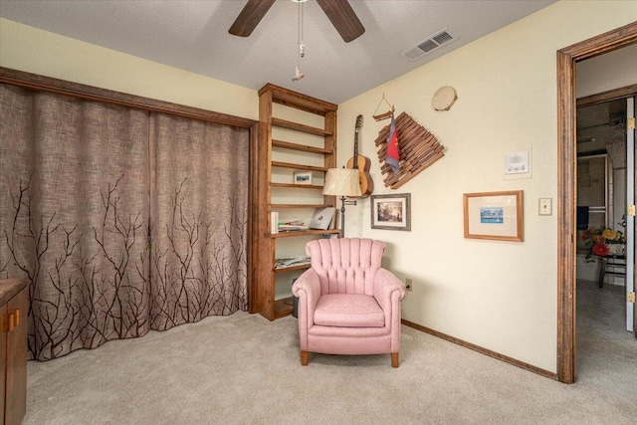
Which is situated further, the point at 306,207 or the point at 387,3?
the point at 306,207

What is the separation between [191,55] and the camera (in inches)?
95.3

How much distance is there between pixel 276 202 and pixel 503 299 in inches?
96.7

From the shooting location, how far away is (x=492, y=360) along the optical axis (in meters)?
2.06

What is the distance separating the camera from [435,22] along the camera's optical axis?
200 cm

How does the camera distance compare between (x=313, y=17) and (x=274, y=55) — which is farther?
(x=274, y=55)

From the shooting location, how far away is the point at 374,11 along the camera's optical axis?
1.88 metres

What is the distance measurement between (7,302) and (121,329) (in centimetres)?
138

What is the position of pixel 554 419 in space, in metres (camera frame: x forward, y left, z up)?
(1.48, -1.29, -1.13)

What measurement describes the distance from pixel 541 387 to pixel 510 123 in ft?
6.00

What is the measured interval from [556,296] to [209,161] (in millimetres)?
3165

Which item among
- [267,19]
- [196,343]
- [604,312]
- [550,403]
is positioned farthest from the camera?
[604,312]

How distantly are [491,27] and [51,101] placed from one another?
345cm

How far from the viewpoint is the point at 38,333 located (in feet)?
6.79

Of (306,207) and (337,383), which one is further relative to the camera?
(306,207)

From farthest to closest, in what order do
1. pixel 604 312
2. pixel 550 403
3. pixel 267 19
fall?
pixel 604 312
pixel 267 19
pixel 550 403

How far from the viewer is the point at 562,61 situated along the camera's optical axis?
1.81 metres

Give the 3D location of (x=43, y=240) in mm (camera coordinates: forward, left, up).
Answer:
(2104, 2137, -216)

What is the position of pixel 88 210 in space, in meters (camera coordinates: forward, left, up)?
(2.29, 1.94, 0.02)

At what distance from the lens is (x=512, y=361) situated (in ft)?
6.59

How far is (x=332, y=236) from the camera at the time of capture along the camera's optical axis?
3.43 meters

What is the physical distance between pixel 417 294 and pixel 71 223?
122 inches

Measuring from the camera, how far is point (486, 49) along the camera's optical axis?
218 centimetres
